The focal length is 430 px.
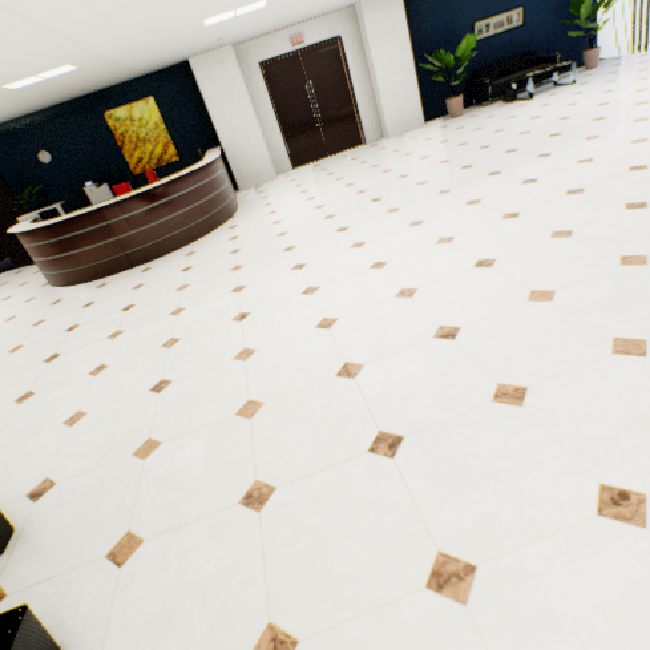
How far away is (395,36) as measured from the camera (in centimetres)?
956

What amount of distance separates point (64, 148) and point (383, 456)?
10678 millimetres

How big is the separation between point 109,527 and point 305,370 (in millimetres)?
1533

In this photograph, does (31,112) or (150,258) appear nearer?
(150,258)

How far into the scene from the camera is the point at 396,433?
95.6 inches

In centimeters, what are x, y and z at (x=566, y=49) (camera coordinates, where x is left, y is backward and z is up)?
(-638, -1091, 728)

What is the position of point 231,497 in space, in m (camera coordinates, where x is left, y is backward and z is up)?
(0.51, -2.39, -0.94)

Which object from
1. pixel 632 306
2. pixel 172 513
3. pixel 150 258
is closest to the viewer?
pixel 172 513

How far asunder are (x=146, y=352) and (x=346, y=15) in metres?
9.41

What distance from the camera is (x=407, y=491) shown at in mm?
2110

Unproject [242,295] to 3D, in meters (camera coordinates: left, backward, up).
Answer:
(0.93, -4.75, 0.34)

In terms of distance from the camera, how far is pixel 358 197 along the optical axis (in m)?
6.78

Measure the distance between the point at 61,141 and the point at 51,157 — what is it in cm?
45

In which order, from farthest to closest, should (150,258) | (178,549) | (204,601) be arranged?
(150,258) > (178,549) > (204,601)

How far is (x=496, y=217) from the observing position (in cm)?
452

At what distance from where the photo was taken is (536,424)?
7.25 ft

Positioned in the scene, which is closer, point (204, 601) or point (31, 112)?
point (204, 601)

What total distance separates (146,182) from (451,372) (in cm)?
986

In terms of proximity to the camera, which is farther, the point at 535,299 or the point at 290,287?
the point at 290,287

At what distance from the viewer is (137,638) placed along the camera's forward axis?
190 centimetres

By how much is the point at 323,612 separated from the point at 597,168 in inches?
209

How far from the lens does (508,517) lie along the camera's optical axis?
6.12 ft

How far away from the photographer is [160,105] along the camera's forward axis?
952 centimetres
